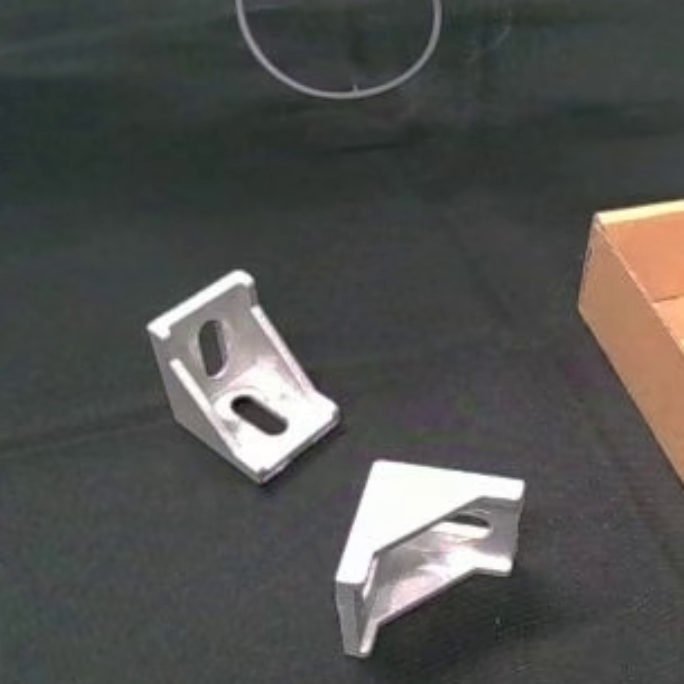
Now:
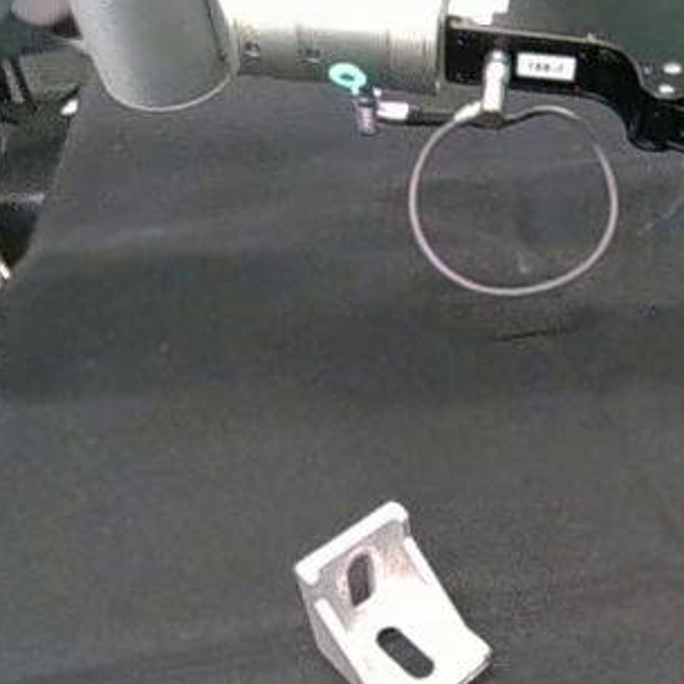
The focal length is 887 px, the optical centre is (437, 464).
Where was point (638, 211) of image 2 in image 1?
[466, 42]
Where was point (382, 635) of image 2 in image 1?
[236, 403]
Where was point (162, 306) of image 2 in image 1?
out of view
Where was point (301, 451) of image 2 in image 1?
[145, 255]
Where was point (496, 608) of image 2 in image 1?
[342, 381]
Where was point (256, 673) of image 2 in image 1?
[115, 445]
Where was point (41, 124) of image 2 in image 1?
out of view
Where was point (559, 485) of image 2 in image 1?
[397, 276]
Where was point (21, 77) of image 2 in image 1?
out of view
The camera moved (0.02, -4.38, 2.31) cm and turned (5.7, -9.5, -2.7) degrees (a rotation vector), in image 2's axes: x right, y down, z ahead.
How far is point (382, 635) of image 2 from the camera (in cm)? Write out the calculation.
Same point in image 1: (236, 403)
Lens distortion: small
Without the rotation = (236, 403) rotated by (-5.7, 9.5, 2.7) degrees = (388, 486)
Shift in y = 486 - 635 = -149 px
Pixels from centre = 486 - 464 = 22 px
Depth = (focal length * move down - pixels from centre * move ahead) / shift = (887 * (-4.38) - 22 * 2.31) / (-149) = (-3885.06 - 50.82) / (-149) = -3935.88 / (-149) = 26.4 cm
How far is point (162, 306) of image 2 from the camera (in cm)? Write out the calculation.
Same point in image 1: out of view, so can't triangulate
Estimated depth ≈ 39.8 cm
